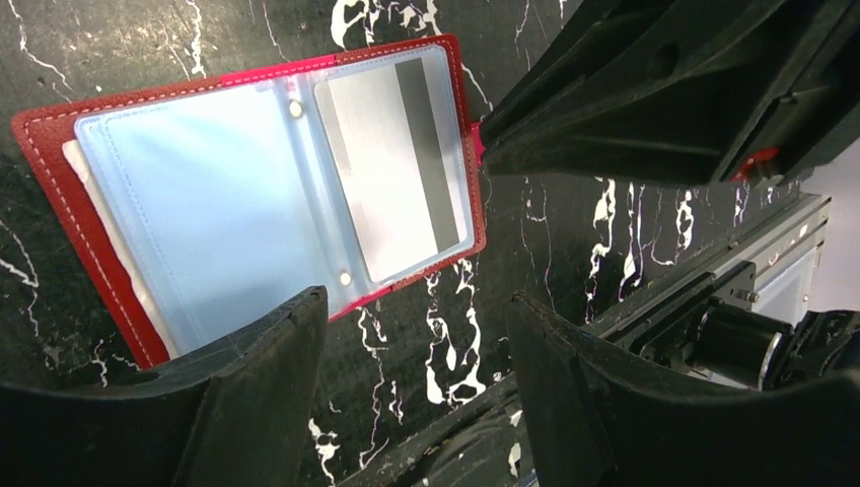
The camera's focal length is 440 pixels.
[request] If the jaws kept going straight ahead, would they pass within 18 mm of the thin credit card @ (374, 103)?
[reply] no
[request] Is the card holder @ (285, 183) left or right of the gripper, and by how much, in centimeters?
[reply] left: 5 cm
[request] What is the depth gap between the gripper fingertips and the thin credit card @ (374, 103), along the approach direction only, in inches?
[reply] 3 in
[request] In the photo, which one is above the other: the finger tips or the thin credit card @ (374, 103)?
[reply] the thin credit card @ (374, 103)
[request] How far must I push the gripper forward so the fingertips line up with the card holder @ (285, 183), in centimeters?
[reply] 4 cm
